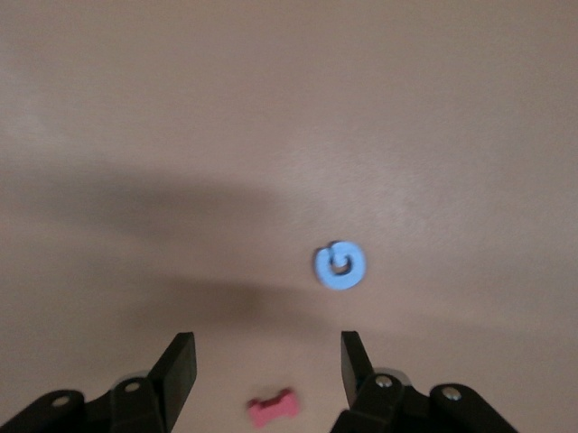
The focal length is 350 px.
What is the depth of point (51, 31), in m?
0.219
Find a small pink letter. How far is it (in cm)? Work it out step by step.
Pixel: (273, 407)
Edge pixels: (249, 415), (298, 399)
Size in the image = sqrt((298 - 249)^2 + (415 - 399)^2) = 52 px
Actual size ≈ 3.4 cm
Distance = focal length * actual size / size in the image = 350 * 3.4 / 52 = 22.9 cm
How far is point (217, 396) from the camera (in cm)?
23.7
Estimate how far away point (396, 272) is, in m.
0.240
